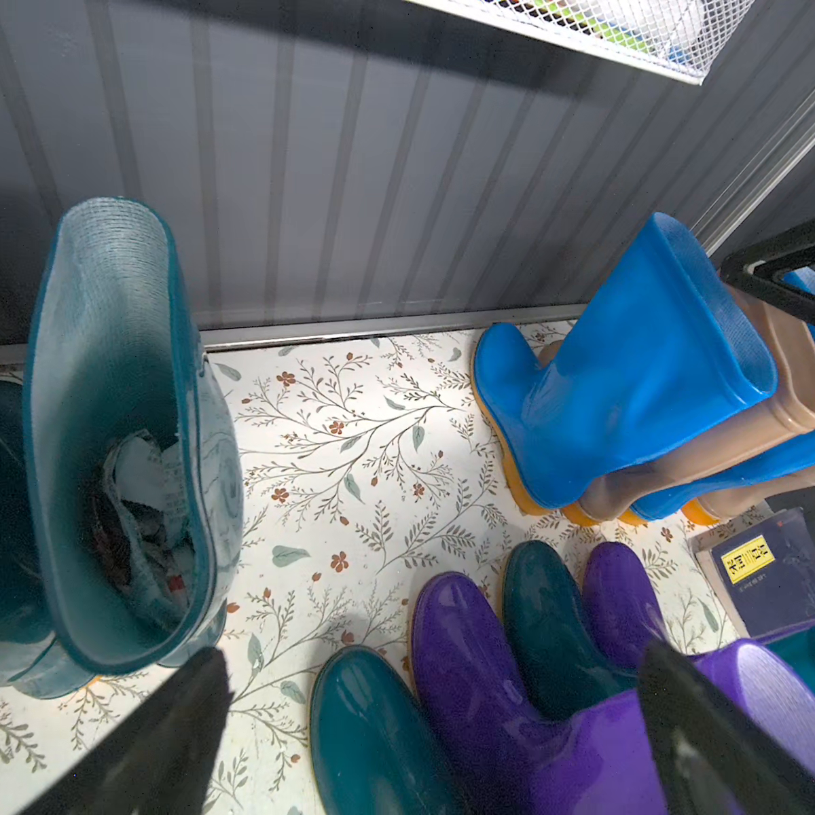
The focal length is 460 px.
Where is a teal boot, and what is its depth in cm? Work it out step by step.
Location: (378, 756)
Edge pixels: (312, 763), (425, 722)
Size in the image = √((425 − 312)² + (763 − 722)²) = 120 px
True size ≈ 8.1 cm
Distance from the camera = focal length × true size ÷ size in the image = 460 × 8.1 ÷ 120 = 31.1 cm
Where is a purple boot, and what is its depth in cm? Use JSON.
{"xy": [528, 765], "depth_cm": 28.5}
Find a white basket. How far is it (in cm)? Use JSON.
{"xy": [668, 38], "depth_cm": 30.2}
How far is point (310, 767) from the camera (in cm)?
33.3
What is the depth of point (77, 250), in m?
0.176
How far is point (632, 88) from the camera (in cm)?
46.6
